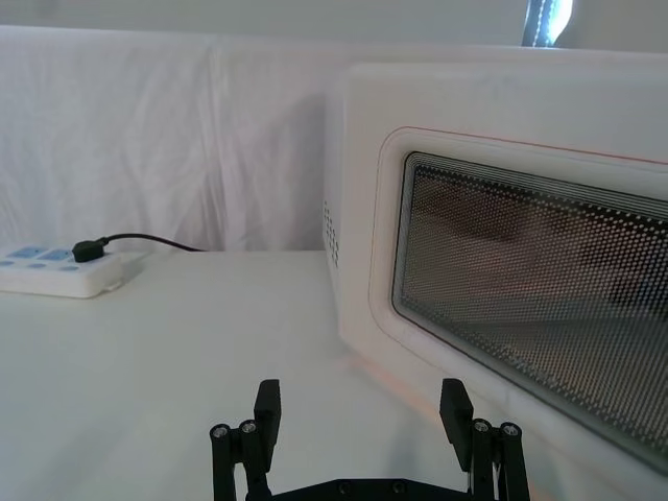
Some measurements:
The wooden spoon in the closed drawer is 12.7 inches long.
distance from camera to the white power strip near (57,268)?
48.2 centimeters
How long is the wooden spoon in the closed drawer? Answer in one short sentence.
The wooden spoon is 12.7 inches long.
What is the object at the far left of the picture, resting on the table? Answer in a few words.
A power strip
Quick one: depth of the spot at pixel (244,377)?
35.7 centimeters
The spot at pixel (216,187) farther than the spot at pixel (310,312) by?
19.0 centimeters
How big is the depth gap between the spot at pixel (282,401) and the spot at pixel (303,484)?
7.1 centimeters
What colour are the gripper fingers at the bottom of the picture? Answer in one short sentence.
The gripper fingers are black.
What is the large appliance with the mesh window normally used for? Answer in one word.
Heating
